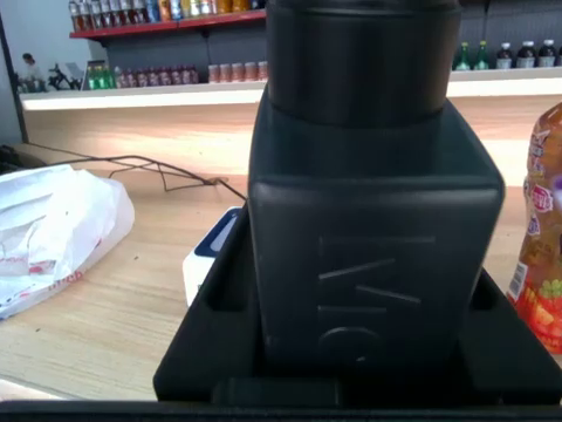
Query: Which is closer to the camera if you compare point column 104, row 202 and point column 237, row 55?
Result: point column 104, row 202
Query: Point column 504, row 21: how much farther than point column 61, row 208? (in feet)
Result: ~3.4 feet
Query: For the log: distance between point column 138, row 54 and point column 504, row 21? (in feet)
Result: ~5.6 feet
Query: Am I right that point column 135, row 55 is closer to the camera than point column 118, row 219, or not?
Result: no
